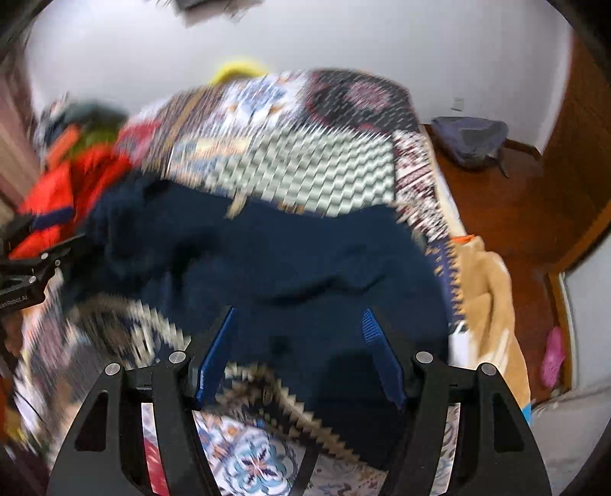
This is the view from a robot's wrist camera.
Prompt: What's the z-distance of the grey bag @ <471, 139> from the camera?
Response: 83.1 cm

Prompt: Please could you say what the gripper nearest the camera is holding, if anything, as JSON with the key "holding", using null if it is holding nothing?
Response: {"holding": null}

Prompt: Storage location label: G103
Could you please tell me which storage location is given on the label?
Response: The storage location given is G103.

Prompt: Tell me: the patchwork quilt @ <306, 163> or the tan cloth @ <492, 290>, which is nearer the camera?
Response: the tan cloth

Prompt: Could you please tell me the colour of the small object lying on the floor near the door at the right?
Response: Bright pink

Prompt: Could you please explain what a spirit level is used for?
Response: A spirit level is used to check whether a surface is perfectly horizontal or vertical.

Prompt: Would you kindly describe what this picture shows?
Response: A robot gripper is positioned over a bed with a patterned patchwork cover and a crumpled dark garment or cloth on top, with more fabrics around it and a wooden floor to the right.

